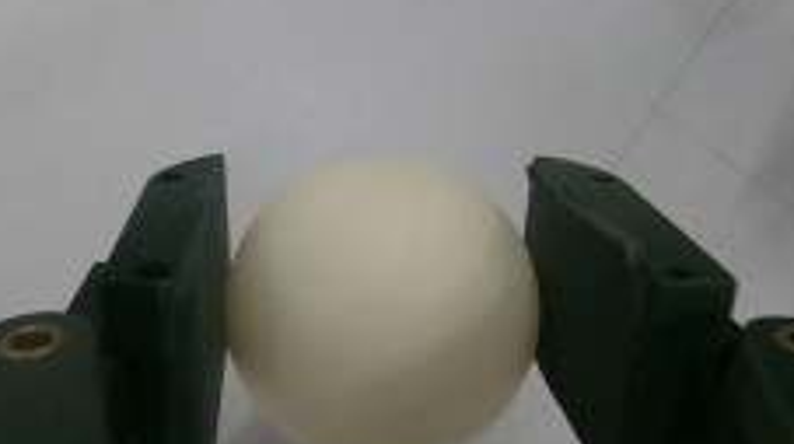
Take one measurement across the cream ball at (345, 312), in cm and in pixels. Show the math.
Actual span ≈ 3.8 cm
Edges: (229, 312), (536, 312)
Apparent span = 536 − 229 = 307 px
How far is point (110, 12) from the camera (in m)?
0.170
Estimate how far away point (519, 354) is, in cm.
9.3
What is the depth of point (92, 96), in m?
0.159
